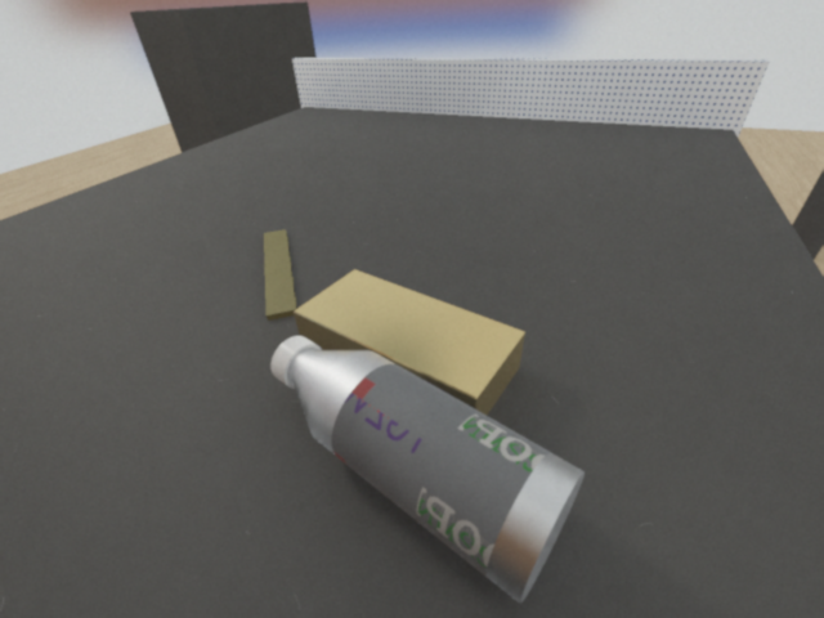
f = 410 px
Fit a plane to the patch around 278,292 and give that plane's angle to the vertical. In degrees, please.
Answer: 90
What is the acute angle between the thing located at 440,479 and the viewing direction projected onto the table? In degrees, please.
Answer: 49
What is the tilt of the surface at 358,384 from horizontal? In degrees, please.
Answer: 12
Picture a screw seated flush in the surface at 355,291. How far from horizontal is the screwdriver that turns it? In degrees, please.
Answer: 90
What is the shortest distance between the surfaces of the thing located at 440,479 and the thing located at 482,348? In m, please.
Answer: 0.006
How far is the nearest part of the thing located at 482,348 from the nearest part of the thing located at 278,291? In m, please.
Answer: 0.033
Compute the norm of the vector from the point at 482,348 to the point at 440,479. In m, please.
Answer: 0.102
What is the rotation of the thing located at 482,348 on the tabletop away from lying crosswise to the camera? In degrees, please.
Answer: 35
